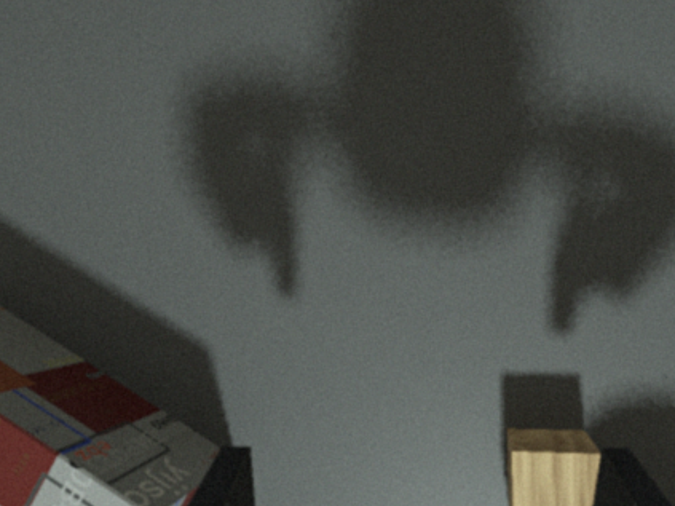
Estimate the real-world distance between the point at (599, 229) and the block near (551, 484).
9.3 cm

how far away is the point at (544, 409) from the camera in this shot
20.4 cm

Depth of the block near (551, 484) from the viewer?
17.6 cm

